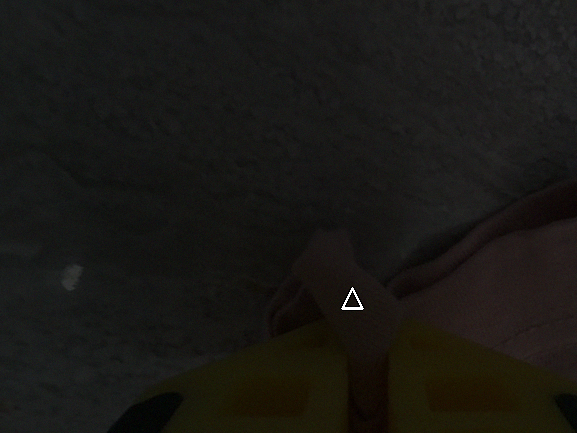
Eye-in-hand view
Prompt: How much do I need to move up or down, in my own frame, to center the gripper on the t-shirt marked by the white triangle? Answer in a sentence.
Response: I'd say 2.0 centimetres up.

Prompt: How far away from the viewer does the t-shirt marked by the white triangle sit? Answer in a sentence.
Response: The depth is 7.4 centimetres.

